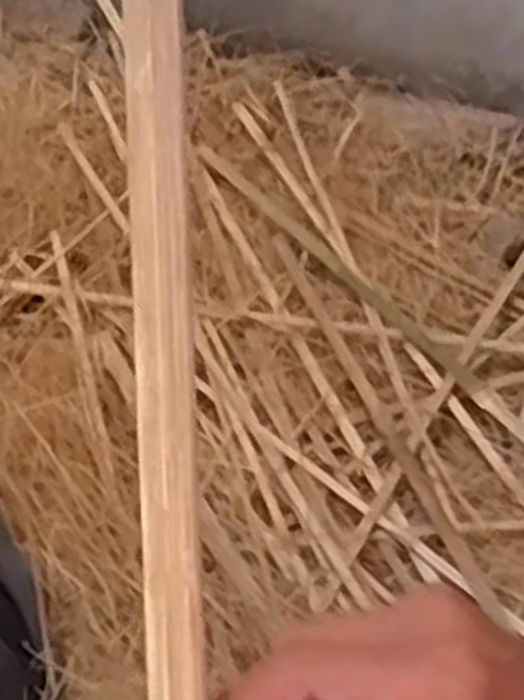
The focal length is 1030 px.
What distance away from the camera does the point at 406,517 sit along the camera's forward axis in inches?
40.83

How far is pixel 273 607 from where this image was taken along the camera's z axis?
3.164 feet

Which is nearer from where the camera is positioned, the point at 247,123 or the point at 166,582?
the point at 166,582

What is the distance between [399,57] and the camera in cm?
137.8

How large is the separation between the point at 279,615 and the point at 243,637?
53mm

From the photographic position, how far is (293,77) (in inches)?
53.69

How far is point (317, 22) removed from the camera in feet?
4.456

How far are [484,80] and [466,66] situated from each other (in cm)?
3.1

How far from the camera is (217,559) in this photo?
98.5cm

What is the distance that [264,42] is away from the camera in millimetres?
1382

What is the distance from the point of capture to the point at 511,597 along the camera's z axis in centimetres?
98.5

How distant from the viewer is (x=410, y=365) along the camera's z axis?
1141mm

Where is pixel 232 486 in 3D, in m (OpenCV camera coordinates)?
(-0.032, 0.140, 1.047)

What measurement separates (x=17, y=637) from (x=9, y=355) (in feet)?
1.120

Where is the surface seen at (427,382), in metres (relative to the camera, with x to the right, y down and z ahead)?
(0.175, 0.037, 1.131)

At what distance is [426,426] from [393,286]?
0.678 feet

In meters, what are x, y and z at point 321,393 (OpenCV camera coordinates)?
(0.063, 0.049, 1.128)

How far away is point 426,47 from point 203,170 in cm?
32.1

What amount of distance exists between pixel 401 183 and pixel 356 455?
15.78 inches
